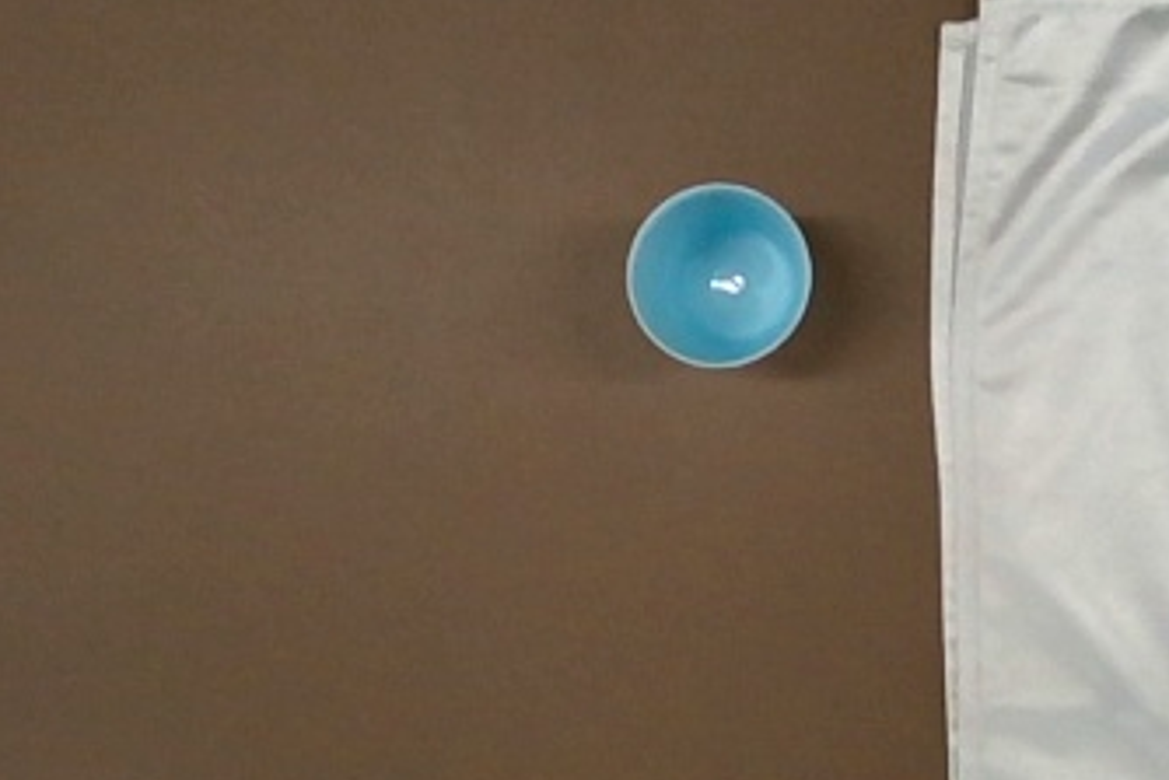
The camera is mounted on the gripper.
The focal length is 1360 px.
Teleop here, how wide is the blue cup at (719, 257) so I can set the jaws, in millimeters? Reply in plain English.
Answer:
The blue cup at (719, 257) is roughly 79mm across.
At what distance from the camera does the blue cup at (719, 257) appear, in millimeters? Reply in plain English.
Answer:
The z-distance from the camera to the blue cup at (719, 257) is 608mm.
